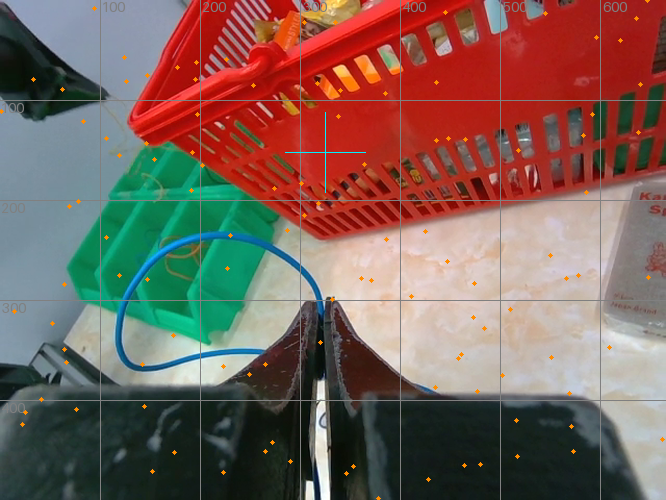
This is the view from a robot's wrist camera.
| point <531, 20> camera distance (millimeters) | 218 |
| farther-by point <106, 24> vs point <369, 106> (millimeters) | 472 |
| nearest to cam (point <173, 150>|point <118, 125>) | point <173, 150> |
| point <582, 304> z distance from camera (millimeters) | 308 |
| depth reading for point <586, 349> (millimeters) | 292 |
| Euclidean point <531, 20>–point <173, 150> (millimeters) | 583 |
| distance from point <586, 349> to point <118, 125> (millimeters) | 846 |
